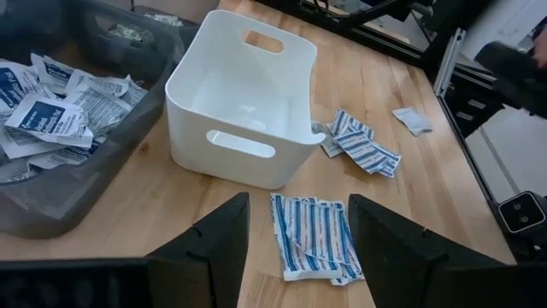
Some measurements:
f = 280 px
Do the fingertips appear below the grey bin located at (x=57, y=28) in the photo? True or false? True
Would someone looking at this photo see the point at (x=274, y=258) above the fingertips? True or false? False
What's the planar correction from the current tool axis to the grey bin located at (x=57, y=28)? Left by 229 millimetres; up by 82 millimetres
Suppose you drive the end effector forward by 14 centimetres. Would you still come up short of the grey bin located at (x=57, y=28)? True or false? True
